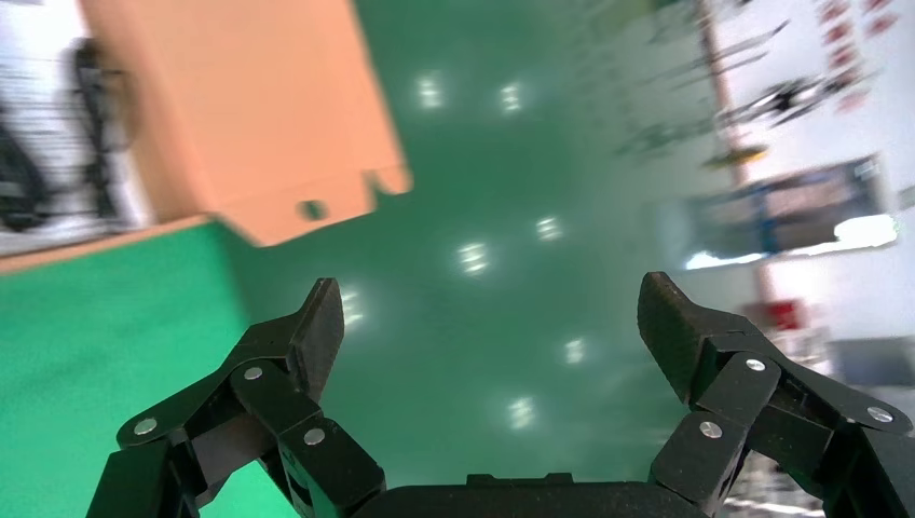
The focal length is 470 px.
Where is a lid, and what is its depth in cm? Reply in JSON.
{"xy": [249, 119], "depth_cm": 40.9}
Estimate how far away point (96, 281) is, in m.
0.360
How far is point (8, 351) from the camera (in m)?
0.315
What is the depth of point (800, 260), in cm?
438.3
